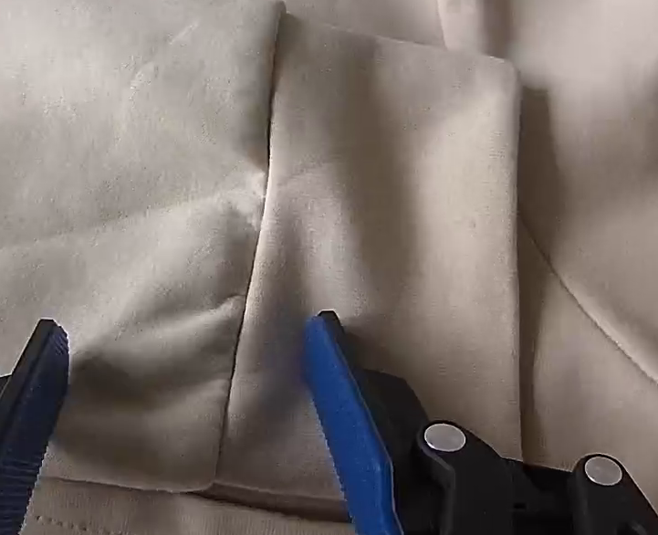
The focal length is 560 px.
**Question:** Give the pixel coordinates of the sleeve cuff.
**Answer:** <383, 236>

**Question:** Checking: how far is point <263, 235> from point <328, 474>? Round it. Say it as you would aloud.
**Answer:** five centimetres

